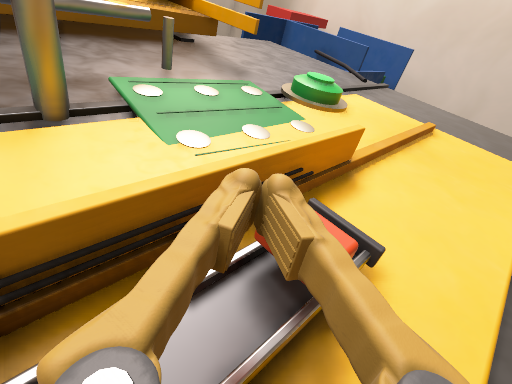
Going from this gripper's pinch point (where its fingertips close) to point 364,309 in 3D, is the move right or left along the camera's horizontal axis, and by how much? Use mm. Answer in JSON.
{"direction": "right", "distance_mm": 29}

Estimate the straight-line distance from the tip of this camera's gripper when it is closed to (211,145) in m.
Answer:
0.23

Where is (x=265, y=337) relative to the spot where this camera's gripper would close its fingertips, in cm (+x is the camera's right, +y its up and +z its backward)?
(0.5, -7.9, -2.3)

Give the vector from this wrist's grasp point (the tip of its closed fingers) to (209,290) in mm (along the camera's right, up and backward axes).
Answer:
(-29, -58, -39)

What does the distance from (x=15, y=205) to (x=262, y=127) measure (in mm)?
306

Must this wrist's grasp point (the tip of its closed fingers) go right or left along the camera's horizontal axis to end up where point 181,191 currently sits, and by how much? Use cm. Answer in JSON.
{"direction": "left", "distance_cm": 4.8}

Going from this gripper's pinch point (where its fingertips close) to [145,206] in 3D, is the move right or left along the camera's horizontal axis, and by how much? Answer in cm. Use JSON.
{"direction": "left", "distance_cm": 6.5}

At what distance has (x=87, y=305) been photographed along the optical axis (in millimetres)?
164

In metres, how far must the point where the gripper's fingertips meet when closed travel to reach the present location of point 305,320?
0.08

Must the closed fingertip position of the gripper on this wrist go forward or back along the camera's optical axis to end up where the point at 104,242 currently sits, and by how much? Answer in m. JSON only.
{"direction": "forward", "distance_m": 0.022}

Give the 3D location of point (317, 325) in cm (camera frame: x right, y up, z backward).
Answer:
(4.0, -8.7, -18.7)

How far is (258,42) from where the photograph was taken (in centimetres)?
120.4

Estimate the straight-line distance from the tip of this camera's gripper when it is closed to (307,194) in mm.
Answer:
184

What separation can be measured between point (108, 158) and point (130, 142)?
4.0 cm

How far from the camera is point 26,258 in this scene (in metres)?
0.13

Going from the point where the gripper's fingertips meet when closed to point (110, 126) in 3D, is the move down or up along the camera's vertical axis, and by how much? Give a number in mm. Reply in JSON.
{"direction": "up", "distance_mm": 79}

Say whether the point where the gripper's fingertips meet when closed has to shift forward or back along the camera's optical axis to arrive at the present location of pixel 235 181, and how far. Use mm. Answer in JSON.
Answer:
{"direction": "back", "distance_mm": 18}

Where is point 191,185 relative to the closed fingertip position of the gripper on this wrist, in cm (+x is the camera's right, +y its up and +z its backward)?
(-4.2, 0.6, -4.9)

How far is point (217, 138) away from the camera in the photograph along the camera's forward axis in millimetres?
372
